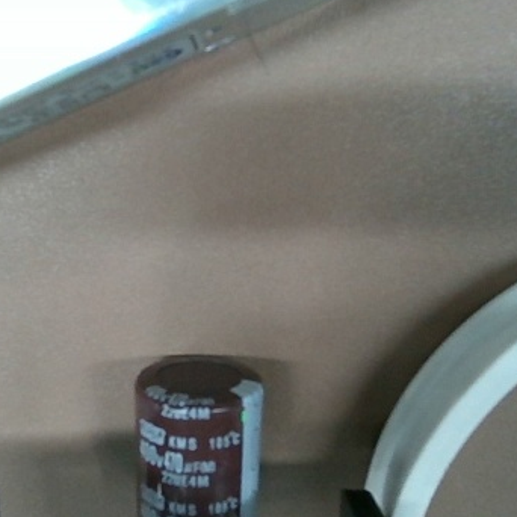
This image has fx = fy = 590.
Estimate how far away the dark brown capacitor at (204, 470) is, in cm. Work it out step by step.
Physical size ≈ 2.7 cm
Opposite edges: (139, 470), (259, 470)
Apparent size = 259 − 139 = 120 px
Distance from the camera = focal length × physical size / apparent size = 590 × 2.7 / 120 = 13.3 cm
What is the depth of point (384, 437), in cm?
15.0
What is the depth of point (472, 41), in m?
0.13
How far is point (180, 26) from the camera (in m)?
0.10
